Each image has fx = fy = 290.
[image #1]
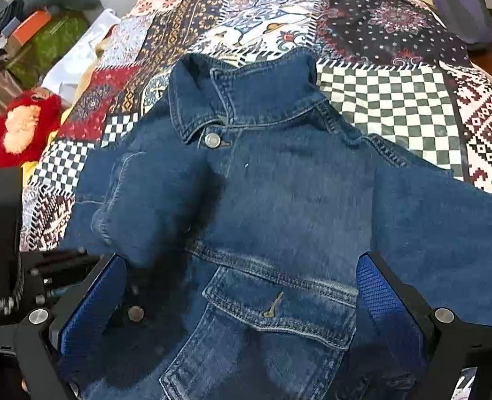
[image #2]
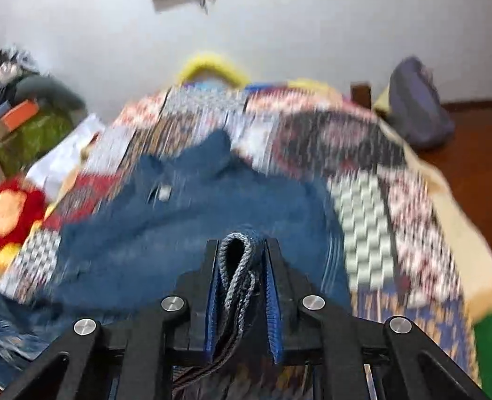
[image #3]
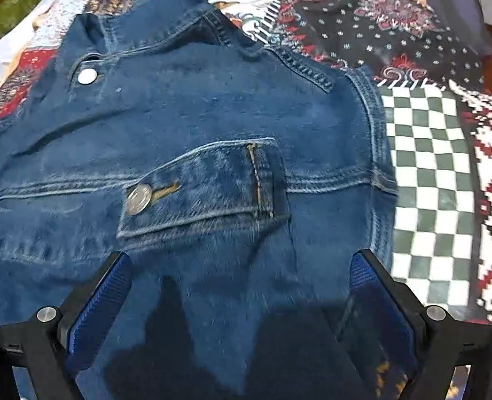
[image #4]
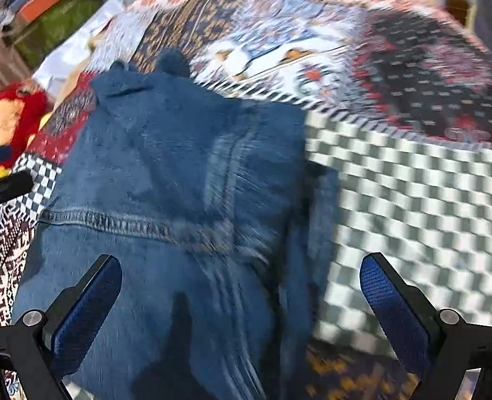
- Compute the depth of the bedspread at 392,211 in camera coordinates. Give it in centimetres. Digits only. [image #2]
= 34.7
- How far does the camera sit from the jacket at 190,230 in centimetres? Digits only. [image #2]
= 39.1
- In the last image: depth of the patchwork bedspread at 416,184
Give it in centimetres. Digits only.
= 21.7
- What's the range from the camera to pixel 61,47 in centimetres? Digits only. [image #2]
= 136.3
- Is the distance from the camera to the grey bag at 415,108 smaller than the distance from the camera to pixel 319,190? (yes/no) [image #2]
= No.
